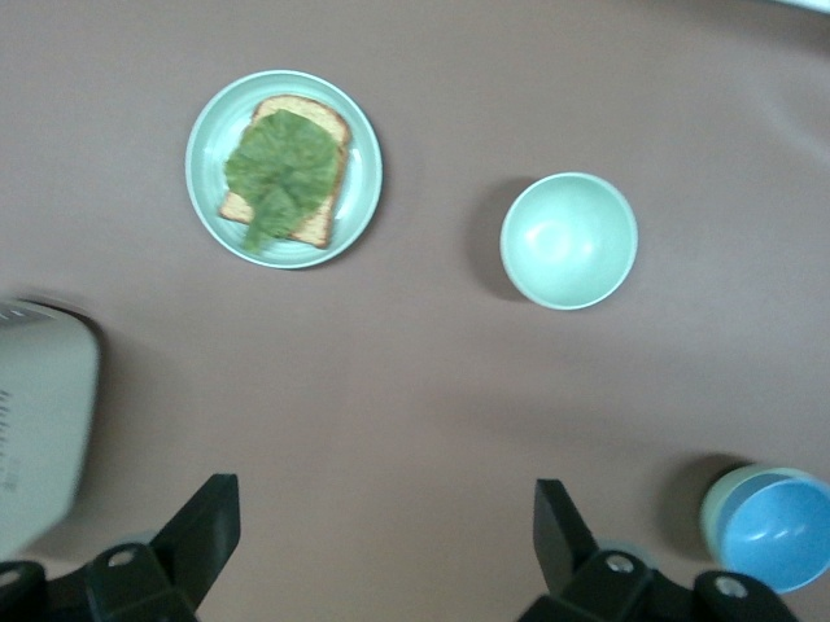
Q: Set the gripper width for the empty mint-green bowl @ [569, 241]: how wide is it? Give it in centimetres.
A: 14.0cm.
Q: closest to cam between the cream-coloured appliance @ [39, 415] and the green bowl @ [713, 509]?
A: The cream-coloured appliance.
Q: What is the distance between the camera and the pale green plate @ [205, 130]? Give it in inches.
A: 20.3in.
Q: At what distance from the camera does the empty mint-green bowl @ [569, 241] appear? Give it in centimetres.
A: 54.4cm.
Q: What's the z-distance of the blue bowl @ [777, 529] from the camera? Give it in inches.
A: 22.5in.
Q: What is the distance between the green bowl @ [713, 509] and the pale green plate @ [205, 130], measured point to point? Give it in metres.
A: 0.684m.
